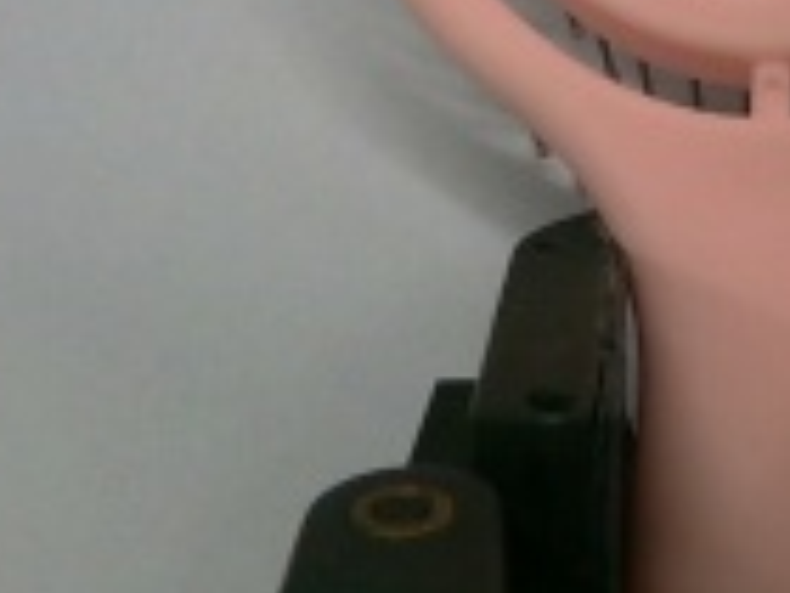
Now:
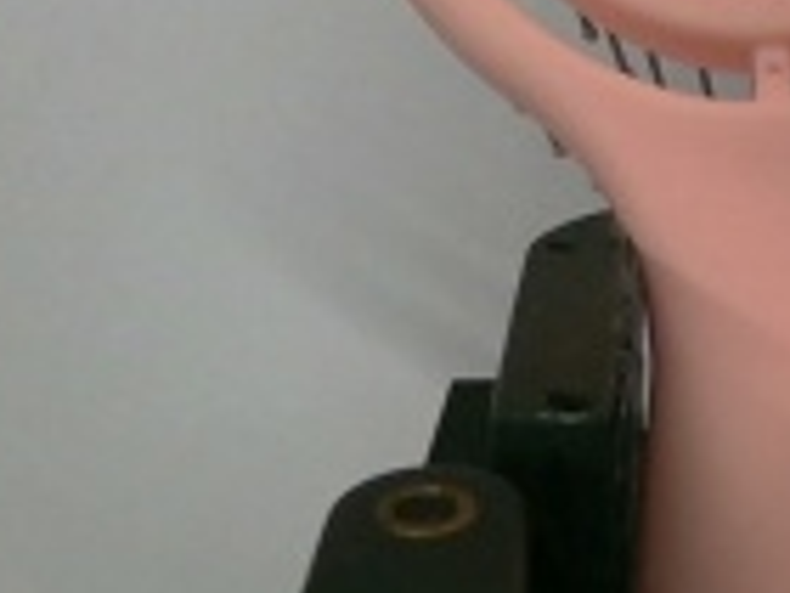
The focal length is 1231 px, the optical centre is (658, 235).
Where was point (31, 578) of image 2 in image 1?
out of view
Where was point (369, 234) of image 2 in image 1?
[83, 45]
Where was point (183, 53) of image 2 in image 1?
out of view
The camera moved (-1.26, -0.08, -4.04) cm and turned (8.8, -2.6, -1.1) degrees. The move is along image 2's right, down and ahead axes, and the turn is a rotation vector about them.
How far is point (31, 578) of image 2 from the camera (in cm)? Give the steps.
In image 1: out of view, so can't triangulate
Depth by eye ≈ 15.1 cm
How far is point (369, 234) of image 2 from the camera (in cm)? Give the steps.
In image 1: (83, 45)
Lens distortion: small
Without the rotation = (83, 45) rotated by (-8.8, 2.6, 1.1) degrees = (158, 227)
Parallax in x = 158 − 369 = -211 px
Pixels from centre = 158 − 658 = -500 px
Depth = (focal length × move right − pixels from centre × move ahead) / parallax = (1231 × (-1.26) − (-500) × (-4.04)) / (-211) = (-1551.06 − 2020) / (-211) = -3571.06 / (-211) = 16.9 cm
